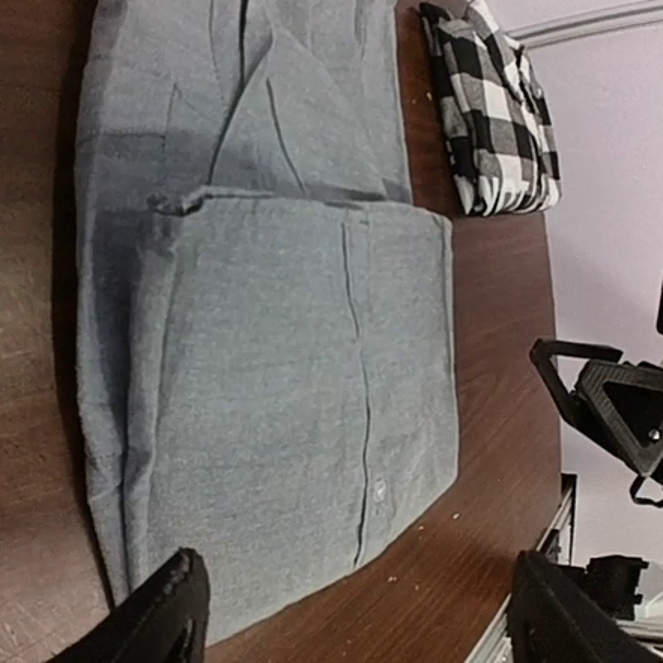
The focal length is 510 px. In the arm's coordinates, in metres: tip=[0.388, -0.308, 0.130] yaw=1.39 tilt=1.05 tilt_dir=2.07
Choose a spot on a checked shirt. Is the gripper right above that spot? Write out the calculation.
Checked shirt: pixel (492, 92)
Going straight down, the gripper lands at: (112, 493)
Gap right in the picture ~ 0.301 m
Gap up in the picture ~ 0.303 m
Picture right, in the arm's axes = (cos(yaw), sin(yaw)) = (cos(1.39), sin(1.39)) = (0.180, 0.984)
Picture up, in the arm's axes = (-sin(yaw), cos(yaw)) = (-0.984, 0.180)
Move = gap right * picture right + gap up * picture up = 0.301 * (0.180, 0.984) + 0.303 * (-0.984, 0.180) = (-0.244, 0.351) m
Target = tip + move = (0.388, -0.308) + (-0.244, 0.351) = (0.144, 0.043) m
Length of the move = sqrt((-0.244)**2 + 0.351**2) = 0.427 m
Lined up (within 0.02 m)? 0.427 >= 0.02, so no
